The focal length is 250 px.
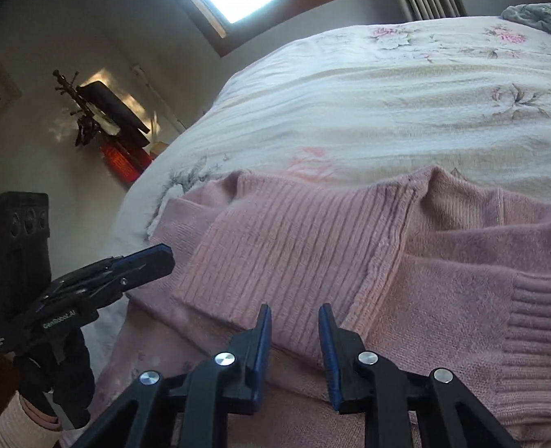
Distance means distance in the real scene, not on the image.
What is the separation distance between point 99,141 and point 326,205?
2.26 metres

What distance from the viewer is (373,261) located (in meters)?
0.16

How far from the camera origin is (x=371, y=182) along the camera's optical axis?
21.5 cm

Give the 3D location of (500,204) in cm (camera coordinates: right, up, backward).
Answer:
(17.6, 2.0, -13.9)

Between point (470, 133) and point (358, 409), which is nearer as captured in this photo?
point (358, 409)

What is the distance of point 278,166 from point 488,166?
22.2 centimetres

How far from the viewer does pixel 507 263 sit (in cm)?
10.8

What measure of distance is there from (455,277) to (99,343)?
0.46 metres

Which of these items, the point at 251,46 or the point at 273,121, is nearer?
the point at 273,121

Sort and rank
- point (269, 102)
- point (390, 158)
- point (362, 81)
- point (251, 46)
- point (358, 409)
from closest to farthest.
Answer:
1. point (358, 409)
2. point (390, 158)
3. point (362, 81)
4. point (269, 102)
5. point (251, 46)

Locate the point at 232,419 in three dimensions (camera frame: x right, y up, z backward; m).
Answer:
(-0.040, -0.161, -0.160)

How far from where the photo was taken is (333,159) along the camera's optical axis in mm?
258

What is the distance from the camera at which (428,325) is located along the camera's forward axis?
124 millimetres

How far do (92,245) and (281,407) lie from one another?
86.93 inches

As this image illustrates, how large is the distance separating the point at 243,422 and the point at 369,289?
0.15 m

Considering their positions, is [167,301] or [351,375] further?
[167,301]

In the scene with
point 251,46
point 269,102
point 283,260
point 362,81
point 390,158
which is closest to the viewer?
point 283,260

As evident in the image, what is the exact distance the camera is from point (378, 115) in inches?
10.99

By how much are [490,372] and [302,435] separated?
5.22 inches

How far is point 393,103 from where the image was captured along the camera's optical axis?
0.925ft

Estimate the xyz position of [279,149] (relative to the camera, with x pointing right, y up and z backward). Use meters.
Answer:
(0.005, 0.095, -0.313)

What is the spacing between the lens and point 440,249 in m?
0.15

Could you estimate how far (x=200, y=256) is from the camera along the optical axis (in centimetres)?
22.4
